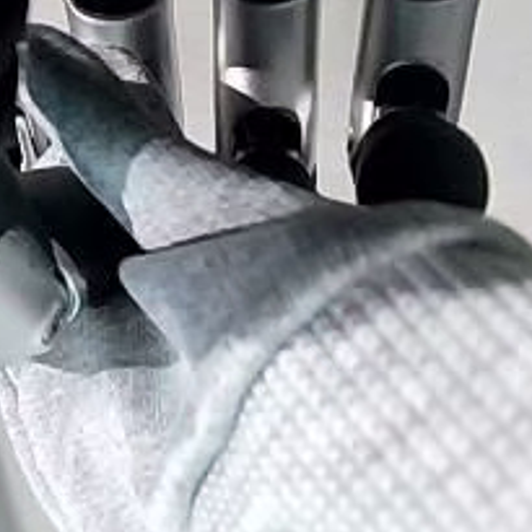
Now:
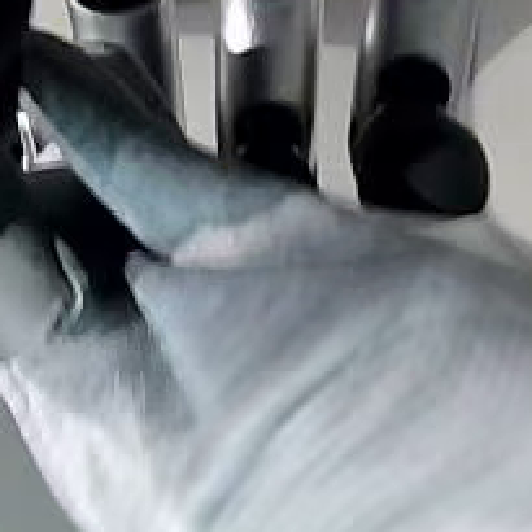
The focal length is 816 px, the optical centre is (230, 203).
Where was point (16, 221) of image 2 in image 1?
on the gripper
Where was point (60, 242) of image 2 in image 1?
on the gripper
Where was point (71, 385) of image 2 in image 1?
moved
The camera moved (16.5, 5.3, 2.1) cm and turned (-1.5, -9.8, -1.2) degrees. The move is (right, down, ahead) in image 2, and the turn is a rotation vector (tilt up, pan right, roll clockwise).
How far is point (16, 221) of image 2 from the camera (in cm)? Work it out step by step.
In image 1: it moves with the camera, so can't triangulate
Estimated depth ≈ 9.5 cm
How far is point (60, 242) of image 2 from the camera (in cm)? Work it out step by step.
In image 1: it moves with the camera, so can't triangulate
Estimated depth ≈ 10.9 cm
